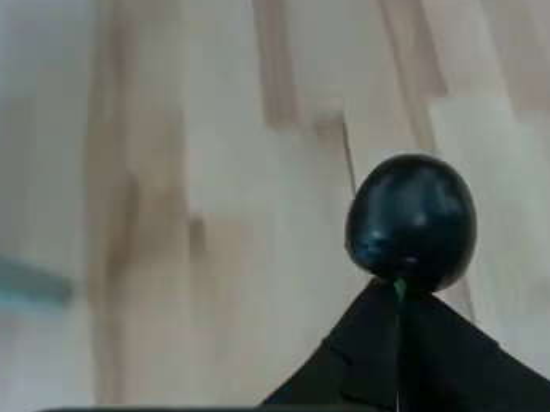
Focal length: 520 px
1. Quick one: is the small dark round fruit under 1 cm wide? Return a boolean.
False
2. At what distance from the camera does the small dark round fruit appear?
9.4 cm
